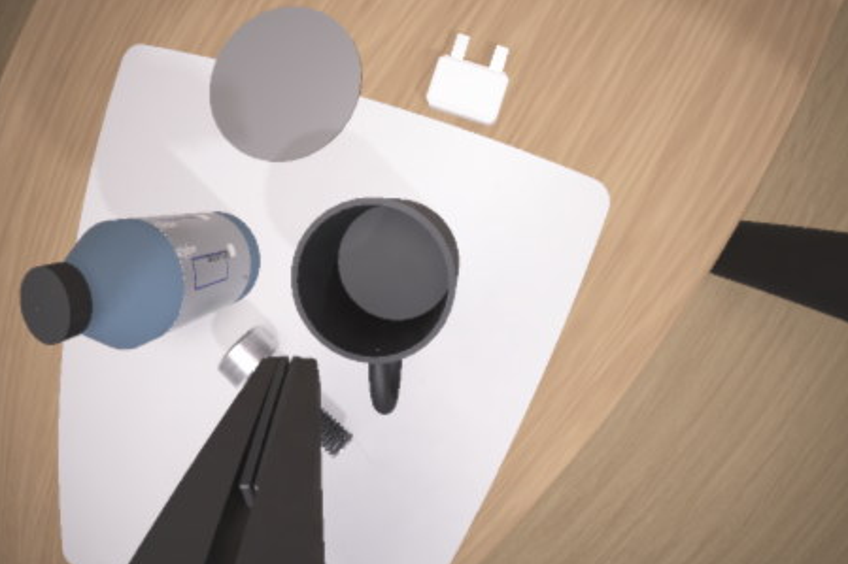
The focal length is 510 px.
**Question:** What forward distance along the gripper's pointing direction separates the fingertips from the bottle located at 142,278? In inches, please. Use a full sentence.
**Answer:** The axial distance from the jaws to the bottle located at 142,278 is 2.2 inches.

**Question:** Which way is the bolt located at 246,361 from the fingertips, left or right, and how far? In inches, please. Use a full sentence.
**Answer:** For the fingers to line up with the bolt located at 246,361, the hand should shift 2.4 inches left.

**Question:** How far is it, along the gripper's heading, from the fingertips to the mug located at 376,285? In inches, please. Use a full sentence.
**Answer:** The mug located at 376,285 lies ahead of the gripper tips, along the gripper axis, by 5.6 inches.

**Question:** From the jaws, how far left or right is the coaster located at 286,83? In inches, please. Use a full sentence.
**Answer:** I need to move sideways to line up with the coaster located at 286,83, and the move is 1.7 inches left.

**Question:** To get my fingers lined up with the plug located at 469,85, which way and how far do I move sideways? In inches, please. Use a full sentence.
**Answer:** Lining my fingers up with the plug located at 469,85 takes a sideways move of 2.4 inches right.

**Question:** Euclidean distance, fingertips → the spot at pixel 718,197? In inches, please. Use a full sentence.
**Answer:** The Euclidean distance from the gripper fingertips to the spot at pixel 718,197 is 10.1 inches.

**Question:** How far does the mug located at 376,285 sit to either side of the jaws? In inches, please. Use a full sentence.
**Answer:** For the fingers to line up with the mug located at 376,285, the hand should shift 0.4 inches right.

